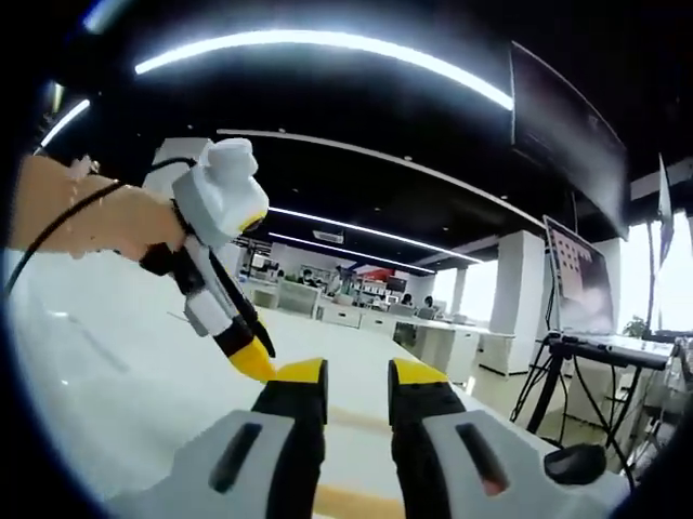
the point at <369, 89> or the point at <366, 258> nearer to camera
point at <369, 89>
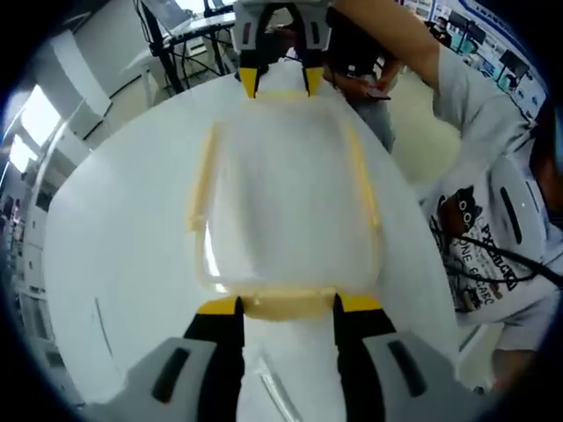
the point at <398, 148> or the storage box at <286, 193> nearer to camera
storage box at <286, 193>
